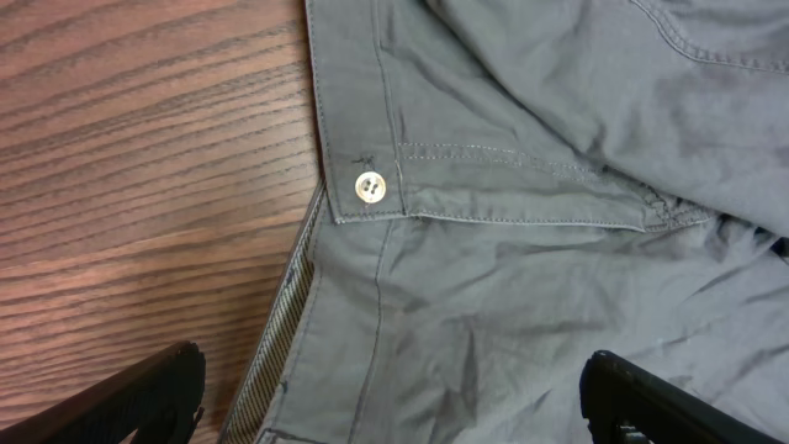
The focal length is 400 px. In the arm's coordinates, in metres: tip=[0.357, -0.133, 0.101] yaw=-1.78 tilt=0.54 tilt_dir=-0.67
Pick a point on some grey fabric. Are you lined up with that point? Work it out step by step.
Grey fabric: at (565, 125)
Spot straight below the gripper: (338, 295)
Error right in the image ≈ 0.131 m
Error up in the image ≈ 0.095 m
Image right, in the arm's axes = (cos(yaw), sin(yaw)) = (cos(-1.78), sin(-1.78)) = (-0.208, -0.978)
Image up, in the arm's axes = (-sin(yaw), cos(yaw)) = (0.978, -0.208)
Move = error right × image right + error up × image up = 0.131 × (-0.208, -0.978) + 0.095 × (0.978, -0.208) = (0.066, -0.148) m
Goal = tip + move = (0.357, -0.133) + (0.066, -0.148) = (0.423, -0.281) m
Distance to move = √(0.066² + (-0.148)²) = 0.162 m
Lined up (within 0.02 m)? 0.162 ≥ 0.02, so no
